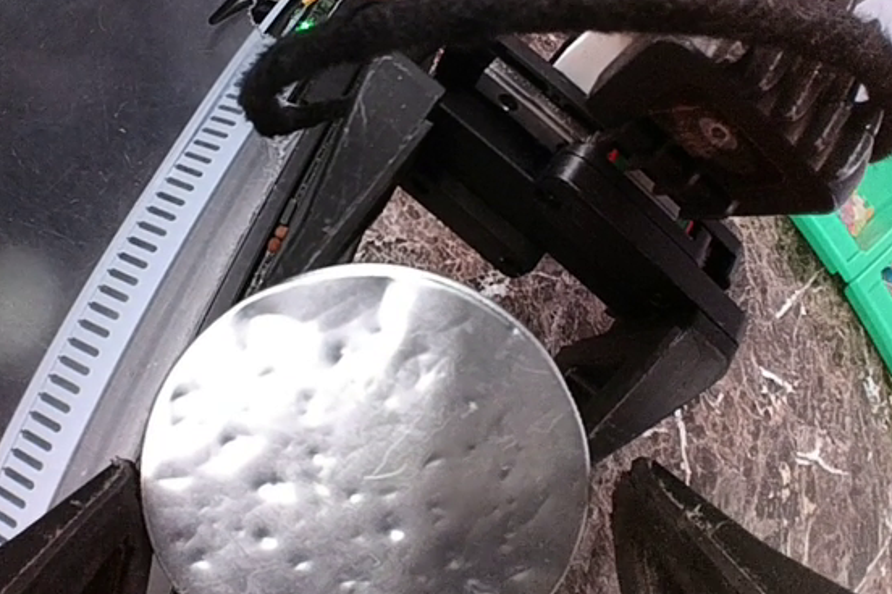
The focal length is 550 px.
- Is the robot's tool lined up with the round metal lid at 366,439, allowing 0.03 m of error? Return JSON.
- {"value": true}
